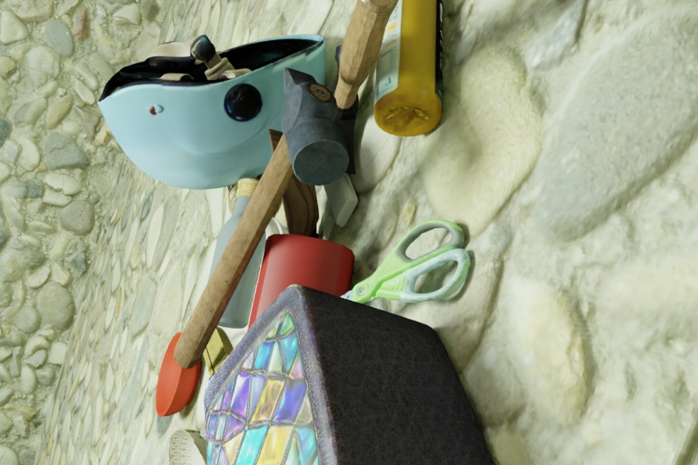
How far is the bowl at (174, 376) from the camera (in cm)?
107.1
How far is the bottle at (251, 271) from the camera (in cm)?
81.7
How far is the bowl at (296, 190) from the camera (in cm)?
71.3
